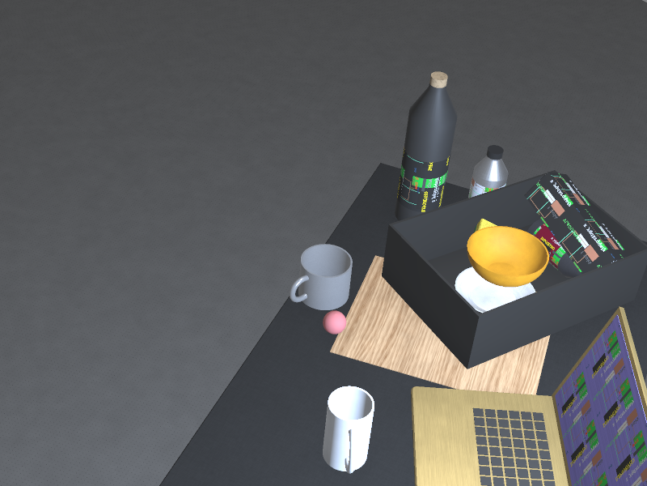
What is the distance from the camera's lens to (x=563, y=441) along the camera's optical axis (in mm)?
1586

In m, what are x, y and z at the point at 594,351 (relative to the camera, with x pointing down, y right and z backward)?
(0.165, 0.411, -1.576)

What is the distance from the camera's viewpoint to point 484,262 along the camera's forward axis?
5.943ft

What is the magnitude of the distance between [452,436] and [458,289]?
0.31 meters

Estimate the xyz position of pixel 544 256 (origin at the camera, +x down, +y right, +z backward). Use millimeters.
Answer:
(23, 379, -1776)

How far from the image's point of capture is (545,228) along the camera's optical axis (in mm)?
1927

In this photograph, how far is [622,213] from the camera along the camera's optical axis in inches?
140.94

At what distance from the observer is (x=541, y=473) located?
5.071ft

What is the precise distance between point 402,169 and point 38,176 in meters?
1.92

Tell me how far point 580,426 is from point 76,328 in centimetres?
179.0

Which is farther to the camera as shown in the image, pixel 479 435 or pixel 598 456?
pixel 479 435

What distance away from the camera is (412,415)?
1617 millimetres

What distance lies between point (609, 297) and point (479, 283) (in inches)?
8.99

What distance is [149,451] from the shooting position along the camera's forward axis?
2.65 meters

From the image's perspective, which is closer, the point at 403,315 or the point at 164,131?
the point at 403,315

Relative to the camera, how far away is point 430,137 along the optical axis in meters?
1.87

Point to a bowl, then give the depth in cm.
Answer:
(507, 256), 182.4 cm

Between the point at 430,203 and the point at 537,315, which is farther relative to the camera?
the point at 430,203
